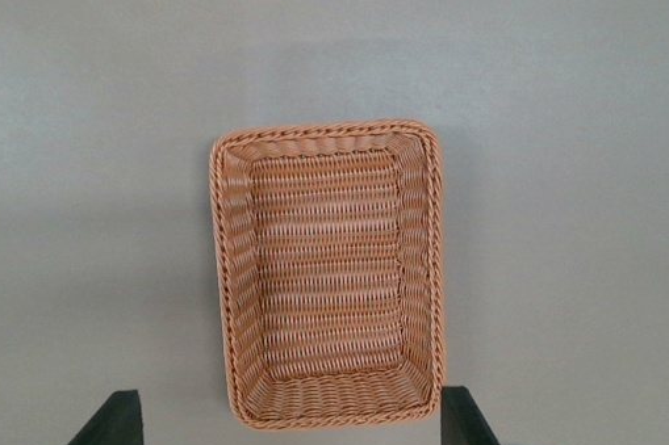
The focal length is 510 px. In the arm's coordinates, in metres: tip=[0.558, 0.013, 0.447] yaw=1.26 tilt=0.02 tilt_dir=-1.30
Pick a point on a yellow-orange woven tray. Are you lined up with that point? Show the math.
Yellow-orange woven tray: pixel (326, 209)
Spot straight below the gripper: (318, 215)
Offset right in the image ≈ 0.010 m
Offset up in the image ≈ 0.007 m
Image right, in the arm's axes = (cos(yaw), sin(yaw)) = (cos(1.26), sin(1.26)) = (0.306, 0.952)
Image up, in the arm's axes = (-sin(yaw), cos(yaw)) = (-0.952, 0.306)
Move = offset right × image right + offset up × image up = 0.010 × (0.306, 0.952) + 0.007 × (-0.952, 0.306) = (-0.004, 0.012) m
Target = tip + move = (0.558, 0.013) + (-0.004, 0.012) = (0.554, 0.025) m
Length of the move = √((-0.004)² + 0.012²) = 0.013 m
Lined up (within 0.02 m)? 0.013 < 0.02, so yes
